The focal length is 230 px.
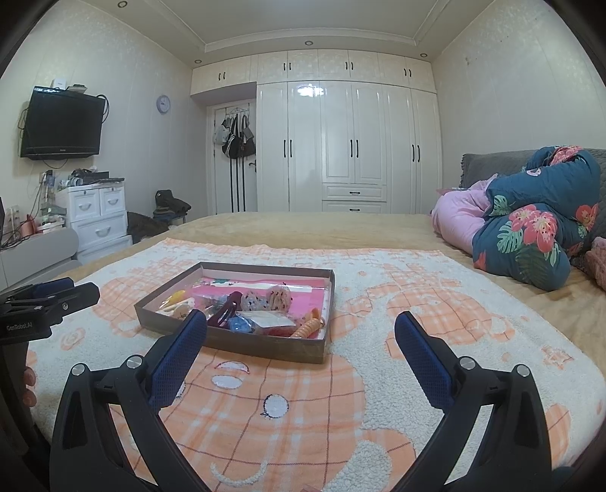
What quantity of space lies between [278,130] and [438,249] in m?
2.465

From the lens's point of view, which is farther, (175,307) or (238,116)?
(238,116)

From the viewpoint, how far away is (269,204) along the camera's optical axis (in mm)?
2826

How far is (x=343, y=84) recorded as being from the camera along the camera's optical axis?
2.337m

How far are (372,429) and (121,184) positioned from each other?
1957mm

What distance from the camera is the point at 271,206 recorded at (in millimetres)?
2829

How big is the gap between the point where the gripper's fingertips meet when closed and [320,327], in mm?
207

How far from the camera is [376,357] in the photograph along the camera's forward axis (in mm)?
253

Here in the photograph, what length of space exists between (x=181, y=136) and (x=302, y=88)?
1677mm

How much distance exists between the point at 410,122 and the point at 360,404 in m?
3.091

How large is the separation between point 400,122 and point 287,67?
160.9cm

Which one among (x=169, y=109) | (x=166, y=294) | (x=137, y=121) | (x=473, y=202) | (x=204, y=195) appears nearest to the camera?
(x=166, y=294)

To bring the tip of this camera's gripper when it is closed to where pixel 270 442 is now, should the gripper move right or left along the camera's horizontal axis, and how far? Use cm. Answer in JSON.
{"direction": "left", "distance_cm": 2.6}

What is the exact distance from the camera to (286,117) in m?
2.525

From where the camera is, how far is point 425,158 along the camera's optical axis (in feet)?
8.101

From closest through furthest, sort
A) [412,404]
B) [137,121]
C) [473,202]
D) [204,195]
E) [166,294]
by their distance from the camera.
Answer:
1. [412,404]
2. [166,294]
3. [473,202]
4. [137,121]
5. [204,195]

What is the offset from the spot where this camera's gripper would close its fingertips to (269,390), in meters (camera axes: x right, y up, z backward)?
(-0.034, -0.114, -0.084)

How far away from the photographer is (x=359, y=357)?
0.259 metres

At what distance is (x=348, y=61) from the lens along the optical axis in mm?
2223

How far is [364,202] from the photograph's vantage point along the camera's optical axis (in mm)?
2709

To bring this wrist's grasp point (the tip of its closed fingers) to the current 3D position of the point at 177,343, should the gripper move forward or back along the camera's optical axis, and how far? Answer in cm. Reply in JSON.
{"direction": "back", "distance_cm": 5.4}

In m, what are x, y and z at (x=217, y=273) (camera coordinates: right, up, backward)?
(-0.189, -0.057, -0.501)

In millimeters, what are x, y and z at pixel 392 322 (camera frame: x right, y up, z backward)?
(142, -114, -327)

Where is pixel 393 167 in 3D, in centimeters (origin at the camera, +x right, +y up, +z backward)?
(113.1, 99.7, -255.6)

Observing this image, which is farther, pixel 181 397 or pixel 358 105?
pixel 358 105

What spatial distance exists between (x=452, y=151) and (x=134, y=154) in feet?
11.491

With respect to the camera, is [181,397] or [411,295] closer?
[181,397]
